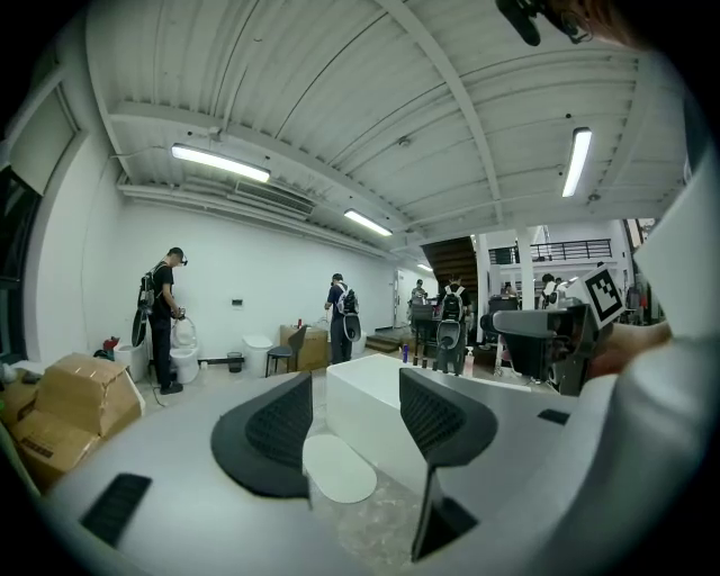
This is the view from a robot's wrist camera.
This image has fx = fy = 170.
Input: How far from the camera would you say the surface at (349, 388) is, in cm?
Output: 110.7 cm.
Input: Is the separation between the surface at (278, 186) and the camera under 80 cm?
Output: No
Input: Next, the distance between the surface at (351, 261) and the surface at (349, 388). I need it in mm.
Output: Roughly 3491 mm in a straight line.
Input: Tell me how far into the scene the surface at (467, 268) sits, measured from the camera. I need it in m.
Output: Maybe 3.920 m.
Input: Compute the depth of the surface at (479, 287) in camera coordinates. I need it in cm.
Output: Approximately 309.2 cm.
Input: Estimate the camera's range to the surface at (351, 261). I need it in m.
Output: Depth: 4.291 m.
